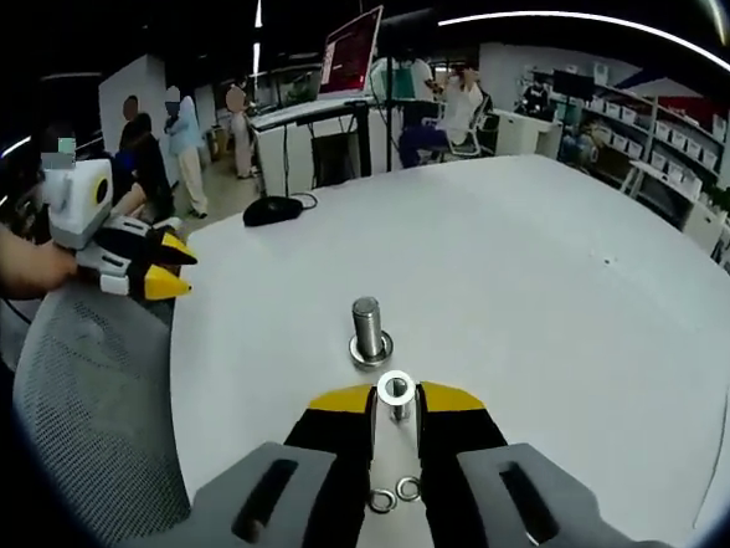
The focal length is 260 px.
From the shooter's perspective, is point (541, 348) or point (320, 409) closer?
point (320, 409)

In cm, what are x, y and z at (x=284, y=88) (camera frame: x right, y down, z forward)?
(-157.8, -341.7, 382.0)

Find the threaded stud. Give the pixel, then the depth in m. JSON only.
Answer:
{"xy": [370, 331], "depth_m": 0.175}

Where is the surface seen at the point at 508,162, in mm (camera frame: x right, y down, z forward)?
(436, -346, 665)

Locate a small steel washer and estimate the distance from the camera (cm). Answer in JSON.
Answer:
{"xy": [395, 388], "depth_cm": 12.2}

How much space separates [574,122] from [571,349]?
161.75 inches

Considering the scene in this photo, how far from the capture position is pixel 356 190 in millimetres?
504

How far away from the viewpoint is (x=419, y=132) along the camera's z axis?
6.162 feet

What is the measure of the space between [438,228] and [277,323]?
0.261 m

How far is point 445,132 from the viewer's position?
1.872 meters

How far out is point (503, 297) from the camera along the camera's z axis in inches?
10.06

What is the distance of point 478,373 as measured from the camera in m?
0.193

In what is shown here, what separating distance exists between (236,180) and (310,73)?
9.195ft

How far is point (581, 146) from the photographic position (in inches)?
93.16

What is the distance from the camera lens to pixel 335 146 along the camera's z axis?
1.761 metres

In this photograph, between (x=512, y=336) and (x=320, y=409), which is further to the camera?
(x=512, y=336)

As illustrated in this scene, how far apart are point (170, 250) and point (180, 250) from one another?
0.012 metres

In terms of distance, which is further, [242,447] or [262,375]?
[262,375]

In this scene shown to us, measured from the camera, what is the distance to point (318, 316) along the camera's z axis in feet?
0.854

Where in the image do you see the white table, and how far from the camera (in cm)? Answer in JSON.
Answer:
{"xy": [556, 296], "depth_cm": 24.5}
